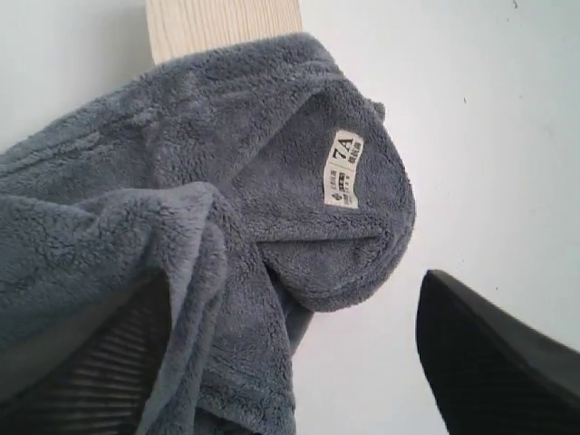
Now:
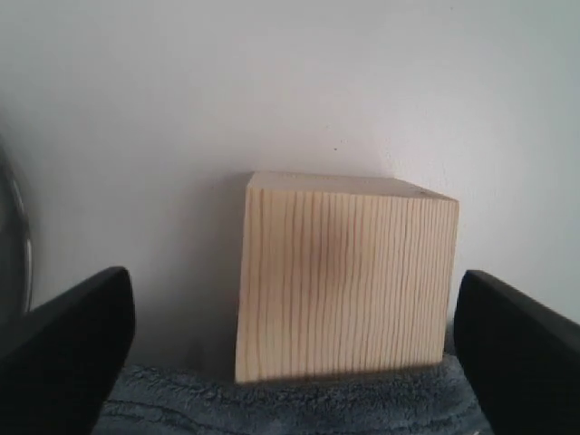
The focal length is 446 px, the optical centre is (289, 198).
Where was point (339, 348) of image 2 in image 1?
[228, 34]
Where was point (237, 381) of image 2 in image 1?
[156, 62]
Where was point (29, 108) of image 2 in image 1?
out of view
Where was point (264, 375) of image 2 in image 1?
[176, 56]
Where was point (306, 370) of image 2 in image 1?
[206, 48]
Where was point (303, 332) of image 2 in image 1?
[199, 24]
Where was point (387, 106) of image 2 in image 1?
out of view
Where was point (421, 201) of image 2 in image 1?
out of view
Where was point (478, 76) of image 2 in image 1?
out of view
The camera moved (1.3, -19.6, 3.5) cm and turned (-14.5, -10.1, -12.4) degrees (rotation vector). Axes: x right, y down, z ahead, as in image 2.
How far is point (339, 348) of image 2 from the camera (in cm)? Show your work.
Same point in image 1: (228, 34)
Lens distortion: small
Corrected for the turn = (228, 34) rotated by (14.5, 10.1, 12.4) degrees = (359, -112)
Disparity in y = -112 - 348 = -460 px
Pixels from centre = -112 - 198 = -310 px
Depth = (focal length * move down - pixels from centre * move ahead) / disparity = (446 * (-19.6) - (-310) * 3.5) / (-460) = (-8741.6 - (-1085)) / (-460) = -7656.6 / (-460) = 16.6 cm
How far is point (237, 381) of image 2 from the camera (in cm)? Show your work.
Same point in image 1: (156, 62)
Lens distortion: small
Corrected for the turn = (156, 62) rotated by (14.5, 10.1, 12.4) degrees = (274, -88)
Disparity in y = -88 - 381 = -469 px
Pixels from centre = -88 - 198 = -286 px
Depth = (focal length * move down - pixels from centre * move ahead) / disparity = (446 * (-19.6) - (-286) * 3.5) / (-469) = (-8741.6 - (-1001)) / (-469) = -7740.6 / (-469) = 16.5 cm
